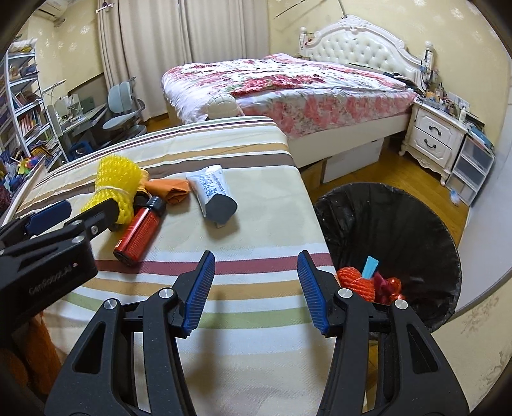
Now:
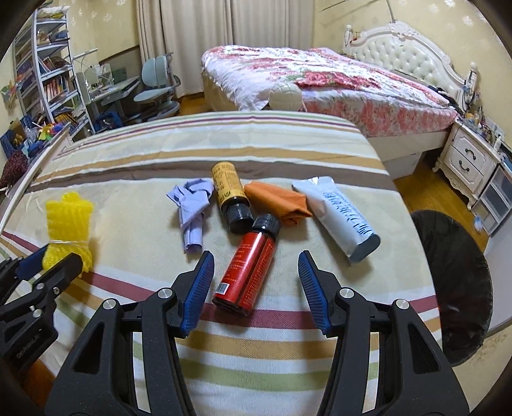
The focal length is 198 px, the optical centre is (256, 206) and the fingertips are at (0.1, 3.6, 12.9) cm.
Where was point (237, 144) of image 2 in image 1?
[159, 155]
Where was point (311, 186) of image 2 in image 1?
[198, 173]
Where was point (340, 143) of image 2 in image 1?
[245, 136]
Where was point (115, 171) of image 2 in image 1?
[77, 189]
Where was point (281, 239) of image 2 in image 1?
[168, 213]
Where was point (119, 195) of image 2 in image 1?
[79, 205]
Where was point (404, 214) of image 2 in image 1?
[292, 182]
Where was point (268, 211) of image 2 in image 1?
[158, 195]
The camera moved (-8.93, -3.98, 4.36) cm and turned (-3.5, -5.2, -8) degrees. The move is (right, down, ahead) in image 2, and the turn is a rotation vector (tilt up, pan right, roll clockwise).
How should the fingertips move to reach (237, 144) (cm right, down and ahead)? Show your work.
In image 1: (159, 155)
Lens distortion: too large to triangulate
Depth ≈ 24.3 cm
Right of the camera ≈ -2.4 cm
Down from the camera ≈ -7.9 cm
Offset = (right, down, depth) − fingertips = (-2.4, -7.9, 24.3) − (0.1, 3.6, 12.9) = (-2.5, -11.5, 11.4) cm
Would closing now pinch that exact spot? no
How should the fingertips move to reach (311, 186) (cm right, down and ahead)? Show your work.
In image 1: (198, 173)
Lens distortion: small
With the camera's turn undone = (198, 173) rotated by (3.5, 5.2, 8) degrees = (222, 155)
Parallax in x = 222 − 311 = -89 px
Pixels from centre = 222 − 256 = -34 px
Depth = (focal length × move right − pixels from centre × move ahead) ÷ parallax = (198 × (-8.93) − (-34) × 4.36) ÷ (-89) = (-1768.14 − (-148.24)) ÷ (-89) = -1619.9 ÷ (-89) = 18.2 cm
Right of the camera ≈ 5.2 cm
Down from the camera ≈ -1.9 cm
Offset = (right, down, depth) − fingertips = (5.2, -1.9, 18.2) − (0.1, 3.6, 12.9) = (5.1, -5.5, 5.3) cm
Would closing now pinch that exact spot? no
